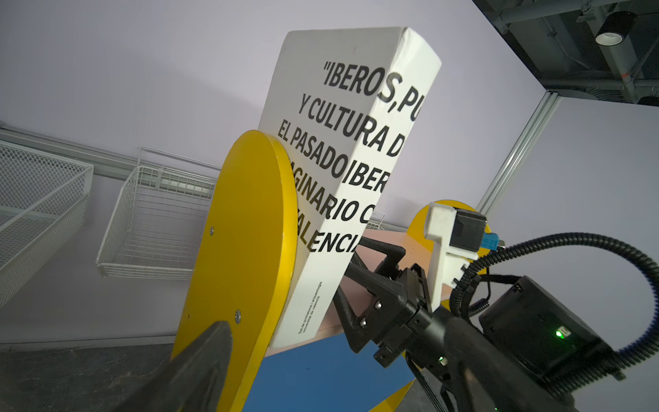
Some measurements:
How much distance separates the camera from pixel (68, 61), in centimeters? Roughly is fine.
Approximately 33 centimeters.

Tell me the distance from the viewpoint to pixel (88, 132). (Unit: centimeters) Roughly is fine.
Approximately 36 centimeters.

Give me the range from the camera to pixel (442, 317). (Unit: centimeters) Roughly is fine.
Approximately 21 centimeters.

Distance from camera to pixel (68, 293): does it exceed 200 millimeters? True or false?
True.

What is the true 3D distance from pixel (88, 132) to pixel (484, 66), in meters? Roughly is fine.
Approximately 0.87 meters.

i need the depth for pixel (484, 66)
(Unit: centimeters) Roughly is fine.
Approximately 62 centimeters.

